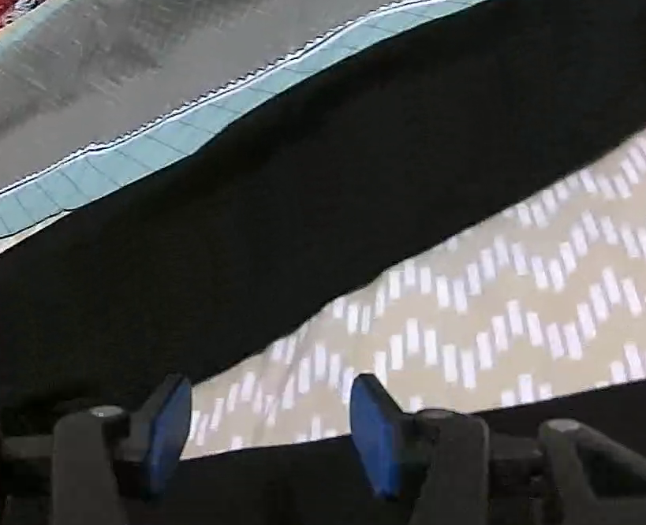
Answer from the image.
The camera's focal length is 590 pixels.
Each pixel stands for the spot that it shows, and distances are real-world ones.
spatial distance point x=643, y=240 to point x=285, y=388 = 7 inches
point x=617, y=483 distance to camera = 3 inches
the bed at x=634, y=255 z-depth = 9 inches
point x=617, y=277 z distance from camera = 9 inches
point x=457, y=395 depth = 9 inches
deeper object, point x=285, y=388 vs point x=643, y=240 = Point x=285, y=388
